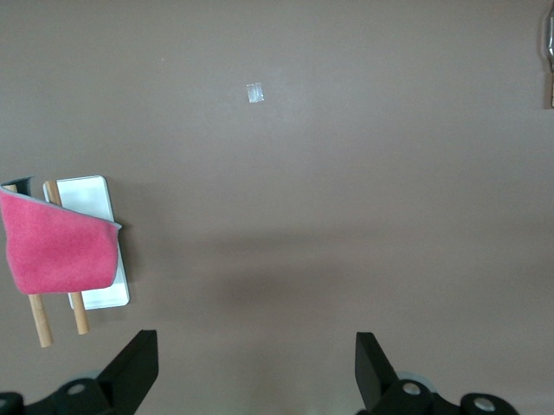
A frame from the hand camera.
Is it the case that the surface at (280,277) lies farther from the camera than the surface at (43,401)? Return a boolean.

true

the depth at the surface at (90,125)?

Roughly 56.9cm from the viewpoint.

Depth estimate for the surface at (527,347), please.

It's about 64.9cm away.

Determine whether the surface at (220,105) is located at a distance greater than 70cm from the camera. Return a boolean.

false

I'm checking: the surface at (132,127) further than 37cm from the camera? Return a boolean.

true

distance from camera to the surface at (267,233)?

It's about 60.5cm away.

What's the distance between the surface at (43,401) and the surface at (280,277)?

I get 52.5cm.

